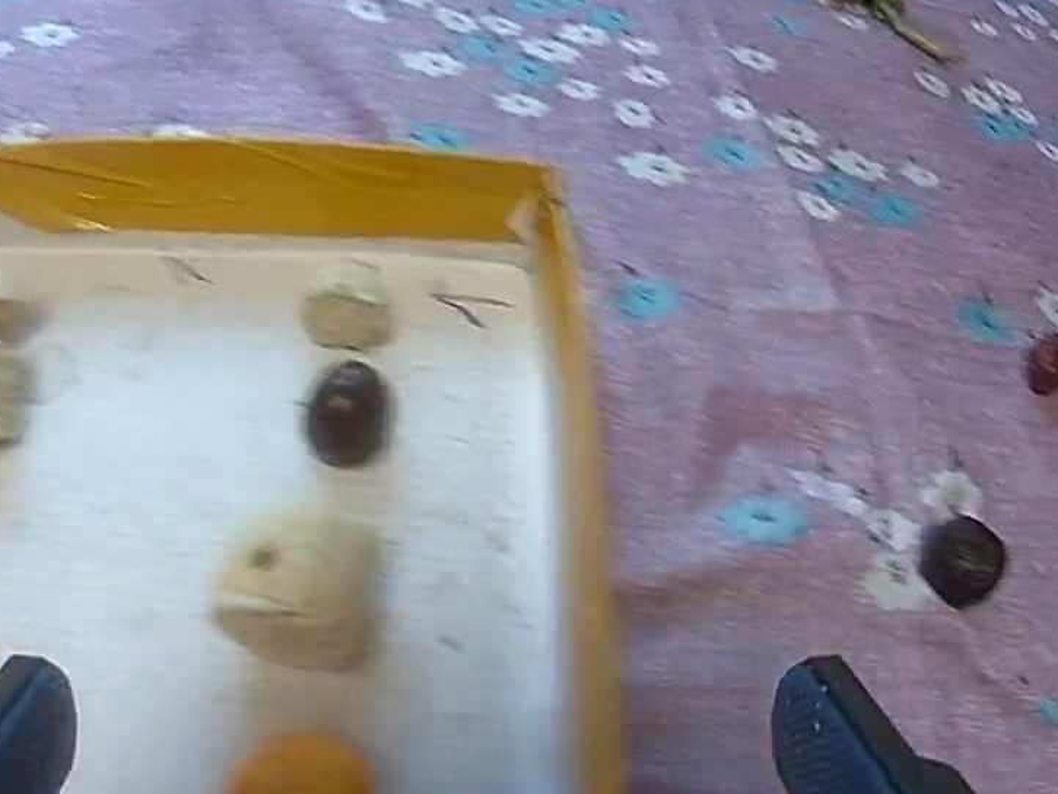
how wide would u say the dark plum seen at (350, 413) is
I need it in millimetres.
23 mm
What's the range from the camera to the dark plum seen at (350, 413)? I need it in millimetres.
231 mm
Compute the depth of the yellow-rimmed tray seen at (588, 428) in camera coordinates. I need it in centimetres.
20 cm
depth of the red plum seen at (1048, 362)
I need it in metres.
0.27 m
